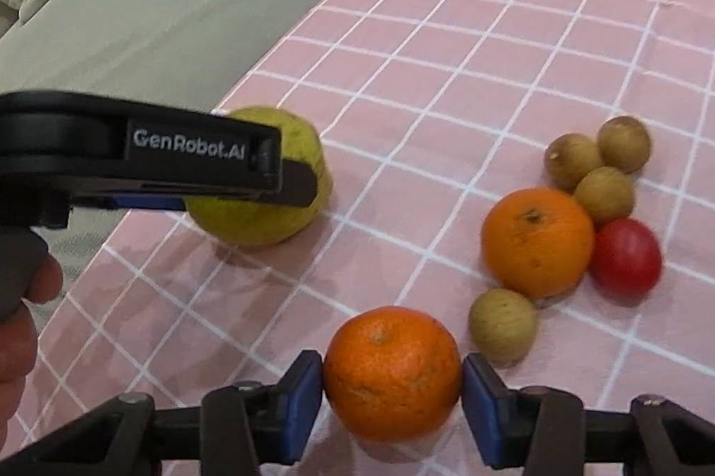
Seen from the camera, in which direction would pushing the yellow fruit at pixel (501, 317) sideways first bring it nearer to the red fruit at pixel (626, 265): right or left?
right

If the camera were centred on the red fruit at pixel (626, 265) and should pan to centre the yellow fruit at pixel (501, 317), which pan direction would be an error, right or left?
right

